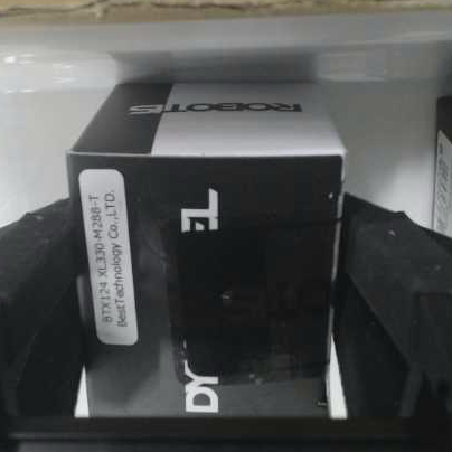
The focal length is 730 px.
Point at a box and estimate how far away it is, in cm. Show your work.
Position in the image: (205, 186)
Edges: (82, 250), (336, 250)
Span in the image = 336 − 82 = 254 px
True span ≈ 4.6 cm
Distance from the camera = focal length × true span / span in the image = 730 × 4.6 / 254 = 13.2 cm
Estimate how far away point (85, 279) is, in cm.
13.6
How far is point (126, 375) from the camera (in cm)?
14.3
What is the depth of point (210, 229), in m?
0.13
